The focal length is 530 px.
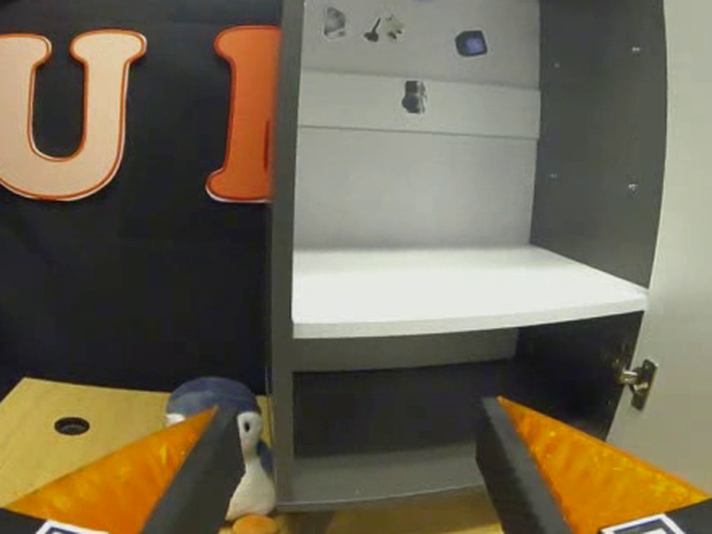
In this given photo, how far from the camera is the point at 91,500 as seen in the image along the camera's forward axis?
0.315 ft

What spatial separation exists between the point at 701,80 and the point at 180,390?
0.58 metres

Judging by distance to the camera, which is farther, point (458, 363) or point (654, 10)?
point (458, 363)

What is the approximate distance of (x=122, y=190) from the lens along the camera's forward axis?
0.75 metres

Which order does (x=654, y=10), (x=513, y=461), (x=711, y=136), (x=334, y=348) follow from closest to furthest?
(x=513, y=461) → (x=711, y=136) → (x=654, y=10) → (x=334, y=348)

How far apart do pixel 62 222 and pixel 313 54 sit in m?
0.51

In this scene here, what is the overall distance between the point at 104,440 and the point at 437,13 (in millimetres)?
845

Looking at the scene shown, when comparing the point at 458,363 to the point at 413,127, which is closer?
the point at 413,127

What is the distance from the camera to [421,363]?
2.301ft

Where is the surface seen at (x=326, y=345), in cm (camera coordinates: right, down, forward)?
(-3.8, 11.7, 66.6)

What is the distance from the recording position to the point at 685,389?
382 millimetres

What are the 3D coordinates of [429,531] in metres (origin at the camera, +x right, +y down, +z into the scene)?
(0.088, 0.370, 0.550)

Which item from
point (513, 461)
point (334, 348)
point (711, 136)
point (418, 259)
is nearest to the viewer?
point (513, 461)

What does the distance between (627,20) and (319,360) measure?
59.8cm

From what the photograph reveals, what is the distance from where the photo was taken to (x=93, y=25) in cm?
67.4

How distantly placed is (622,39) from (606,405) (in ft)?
1.50

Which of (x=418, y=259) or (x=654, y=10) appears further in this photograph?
(x=418, y=259)

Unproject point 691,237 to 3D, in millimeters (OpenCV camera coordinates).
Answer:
(292, -17, 383)

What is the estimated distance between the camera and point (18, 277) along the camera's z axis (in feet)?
2.51

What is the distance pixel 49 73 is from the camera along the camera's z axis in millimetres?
676

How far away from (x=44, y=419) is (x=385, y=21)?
2.782ft

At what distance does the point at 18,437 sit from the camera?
0.63 meters

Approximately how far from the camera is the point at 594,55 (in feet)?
1.68
